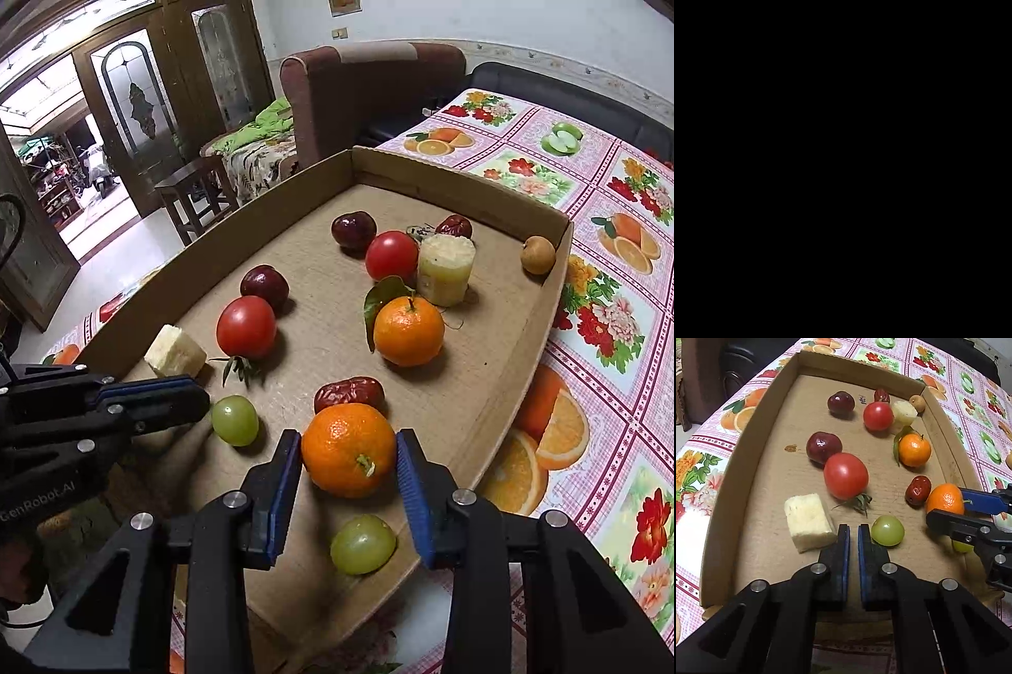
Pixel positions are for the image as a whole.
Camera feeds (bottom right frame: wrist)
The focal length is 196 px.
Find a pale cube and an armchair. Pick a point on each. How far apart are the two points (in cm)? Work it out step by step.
Pale cube: at (807, 522), depth ≈ 10.4 cm
Armchair: at (714, 345), depth ≈ 71.8 cm
Difference across the image ≈ 113.3 cm
Depth difference = 71.8 − 10.4 = 61.4 cm
Total distance = √(difference across the image² + depth difference²) = √(113.3² + 61.4²) = 128.9 cm
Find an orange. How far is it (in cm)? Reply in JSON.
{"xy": [945, 498], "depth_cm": 13.9}
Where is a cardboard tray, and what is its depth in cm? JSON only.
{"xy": [742, 449], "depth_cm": 12.0}
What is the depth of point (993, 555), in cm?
8.1
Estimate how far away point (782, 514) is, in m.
0.132
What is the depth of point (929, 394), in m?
0.258
